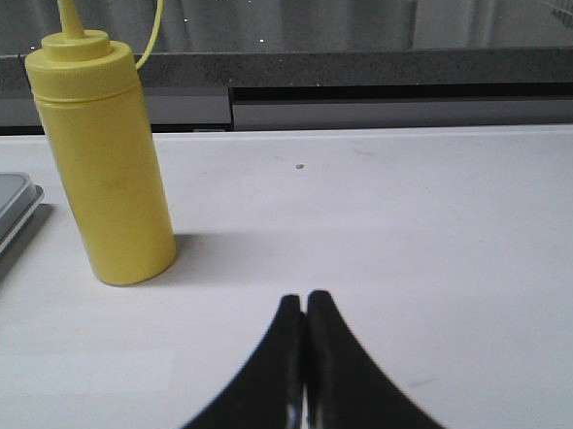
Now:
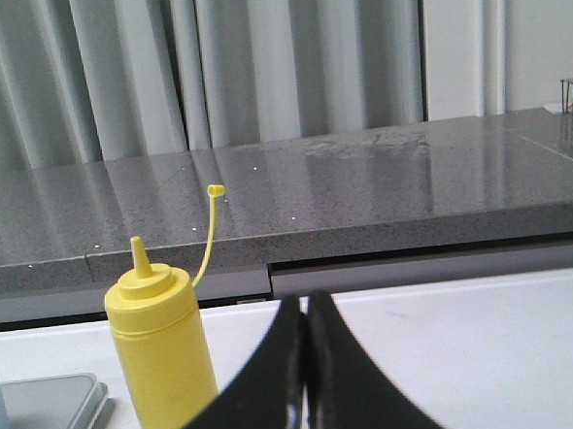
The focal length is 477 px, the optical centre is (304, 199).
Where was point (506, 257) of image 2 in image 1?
[484, 106]
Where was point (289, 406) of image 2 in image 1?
on the gripper
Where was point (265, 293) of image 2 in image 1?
[225, 124]
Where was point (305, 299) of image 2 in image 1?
[267, 132]
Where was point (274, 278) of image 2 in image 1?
[235, 107]
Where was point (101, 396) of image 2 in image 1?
[35, 196]
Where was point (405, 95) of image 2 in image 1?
out of view
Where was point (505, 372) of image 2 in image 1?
[467, 206]
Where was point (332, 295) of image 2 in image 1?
[297, 130]
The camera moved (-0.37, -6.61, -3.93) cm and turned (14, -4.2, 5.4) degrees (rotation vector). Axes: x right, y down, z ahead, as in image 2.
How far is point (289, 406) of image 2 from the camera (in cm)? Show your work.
Match in image 1: it moves with the camera, so can't triangulate
Depth: about 6.9 cm
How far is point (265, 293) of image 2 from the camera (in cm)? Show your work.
Match in image 1: (225, 124)
Lens distortion: small
With the camera's turn undone = (225, 124) rotated by (-14, 4.2, -5.4) degrees = (260, 247)
Parallax in y = 247 - 293 = -46 px
Pixels from centre = 247 - 199 = 48 px
Depth = (focal length * move down - pixels from centre * move ahead) / parallax = (477 * (-6.61) - 48 * (-3.93)) / (-46) = (-3152.97 - (-188.64)) / (-46) = -2964.33 / (-46) = 64.4 cm
